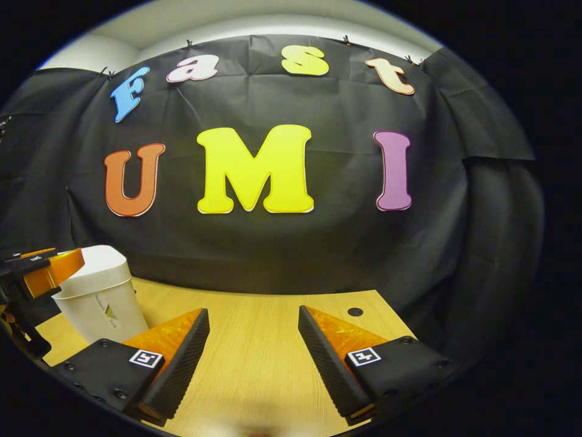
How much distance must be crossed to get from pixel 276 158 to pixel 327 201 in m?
0.231

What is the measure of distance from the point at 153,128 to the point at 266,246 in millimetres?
709

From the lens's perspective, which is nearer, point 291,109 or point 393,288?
point 291,109

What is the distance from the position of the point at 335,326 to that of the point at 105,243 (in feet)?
3.298

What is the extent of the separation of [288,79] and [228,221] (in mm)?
669

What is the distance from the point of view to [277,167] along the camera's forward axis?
61.2 centimetres

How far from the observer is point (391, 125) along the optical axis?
606mm

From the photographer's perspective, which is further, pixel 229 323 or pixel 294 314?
pixel 294 314

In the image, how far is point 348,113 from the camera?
1.961ft

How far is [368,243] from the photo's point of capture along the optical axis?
27.52 inches

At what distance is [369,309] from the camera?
66.3 centimetres

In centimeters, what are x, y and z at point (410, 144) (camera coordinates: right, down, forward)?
(49.6, -33.0, 62.1)

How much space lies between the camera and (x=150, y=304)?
0.539m

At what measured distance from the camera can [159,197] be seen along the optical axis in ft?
1.944

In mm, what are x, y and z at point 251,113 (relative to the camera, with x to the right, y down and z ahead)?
(-118, -421, 581)

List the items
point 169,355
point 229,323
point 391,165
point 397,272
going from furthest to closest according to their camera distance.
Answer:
point 397,272 > point 391,165 > point 229,323 > point 169,355

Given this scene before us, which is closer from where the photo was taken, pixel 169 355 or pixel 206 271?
pixel 169 355

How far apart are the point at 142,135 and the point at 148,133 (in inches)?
1.22

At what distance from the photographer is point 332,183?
63.5 cm

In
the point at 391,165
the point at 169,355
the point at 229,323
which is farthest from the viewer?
the point at 391,165

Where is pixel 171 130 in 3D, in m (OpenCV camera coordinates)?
(-0.438, -0.396, 0.569)

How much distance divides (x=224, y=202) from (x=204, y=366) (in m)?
0.580

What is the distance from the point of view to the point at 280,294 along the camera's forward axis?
75.2cm
